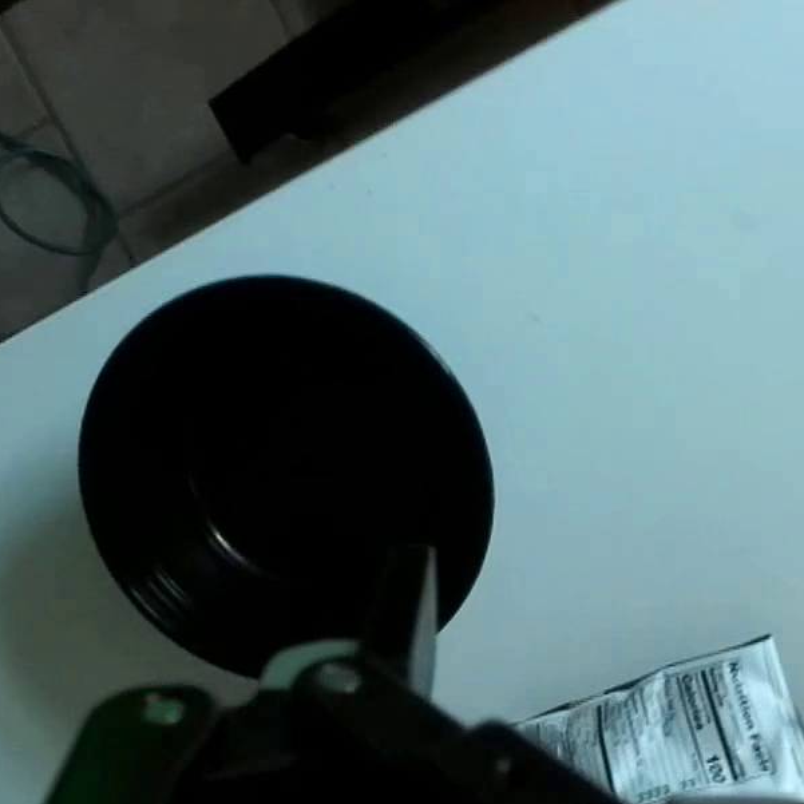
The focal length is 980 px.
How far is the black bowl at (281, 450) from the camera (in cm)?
43.5
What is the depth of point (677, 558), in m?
0.456
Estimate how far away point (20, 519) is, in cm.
49.4
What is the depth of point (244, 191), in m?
1.199
